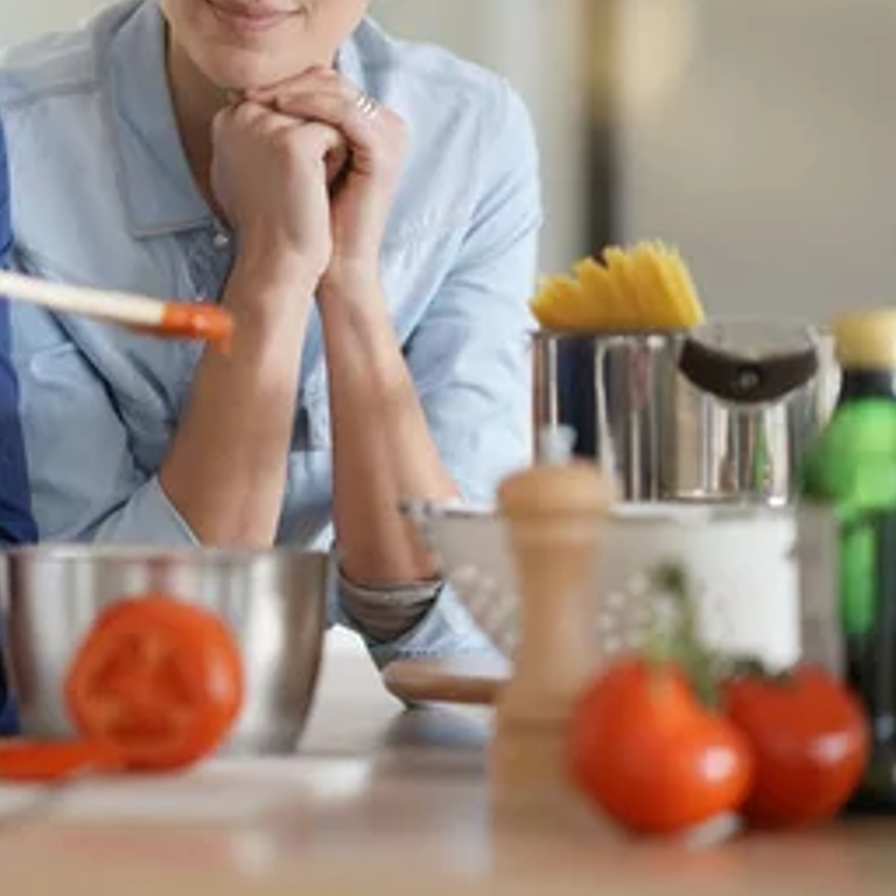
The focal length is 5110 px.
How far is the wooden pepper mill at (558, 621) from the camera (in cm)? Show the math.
Edge pixels: (560, 461), (550, 827)
Real span ~ 17.5 cm
Span in pixels = sqrt((560 - 550)**2 + (827 - 461)**2) = 366 px
Distance = focal length * real span / span in pixels = 5110 * 17.5 / 366 = 244.3 cm
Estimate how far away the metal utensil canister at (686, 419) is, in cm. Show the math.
Edge pixels: (531, 412), (825, 412)
Real span ~ 17.3 cm
Span in pixels = 825 - 531 = 294 px
Distance = focal length * real span / span in pixels = 5110 * 17.3 / 294 = 300.7 cm
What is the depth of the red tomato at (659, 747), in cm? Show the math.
Edge pixels: (565, 752), (751, 752)
Real span ~ 8.4 cm
Span in pixels = 751 - 565 = 186 px
Distance = focal length * real span / span in pixels = 5110 * 8.4 / 186 = 230.8 cm
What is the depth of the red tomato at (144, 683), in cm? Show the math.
Edge pixels: (155, 593), (155, 773)
Real span ~ 8.9 cm
Span in pixels = 773 - 593 = 180 px
Distance = focal length * real span / span in pixels = 5110 * 8.9 / 180 = 252.7 cm
